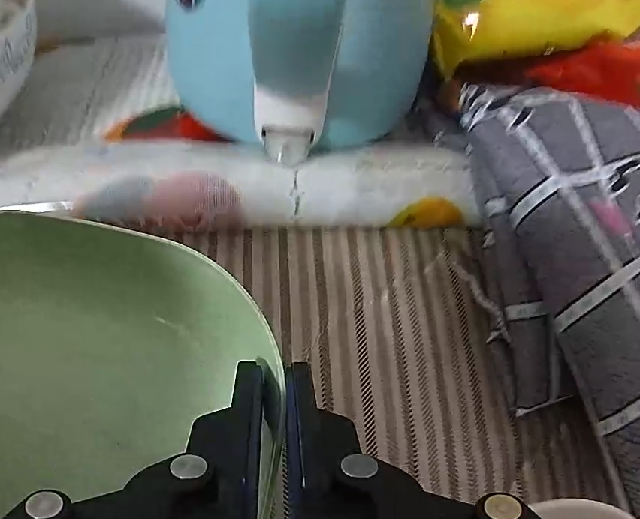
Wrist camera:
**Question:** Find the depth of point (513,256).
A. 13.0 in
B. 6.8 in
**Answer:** B

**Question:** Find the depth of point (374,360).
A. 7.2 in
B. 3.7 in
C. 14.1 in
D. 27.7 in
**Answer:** A

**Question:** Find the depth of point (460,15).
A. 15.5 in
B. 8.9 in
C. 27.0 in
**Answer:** B

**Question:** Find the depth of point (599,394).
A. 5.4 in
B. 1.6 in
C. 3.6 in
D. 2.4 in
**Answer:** A

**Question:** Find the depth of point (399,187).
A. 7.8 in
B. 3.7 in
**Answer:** A

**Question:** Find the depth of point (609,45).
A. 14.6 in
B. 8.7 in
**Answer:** B

